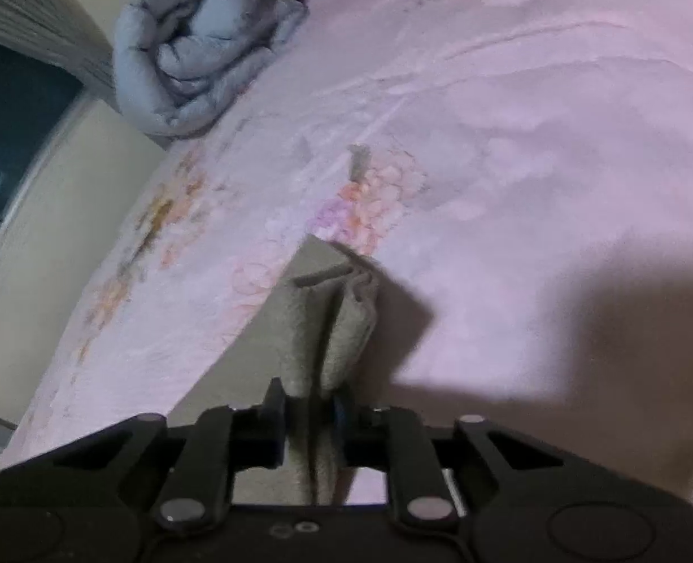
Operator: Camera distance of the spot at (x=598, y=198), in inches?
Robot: 5.5
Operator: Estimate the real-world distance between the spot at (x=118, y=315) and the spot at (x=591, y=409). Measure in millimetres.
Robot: 617
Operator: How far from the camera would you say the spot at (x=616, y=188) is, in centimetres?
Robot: 13.6
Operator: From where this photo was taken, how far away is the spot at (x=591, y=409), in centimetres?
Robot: 10.9
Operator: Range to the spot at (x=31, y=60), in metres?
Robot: 1.246
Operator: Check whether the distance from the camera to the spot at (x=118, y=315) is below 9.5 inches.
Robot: No.
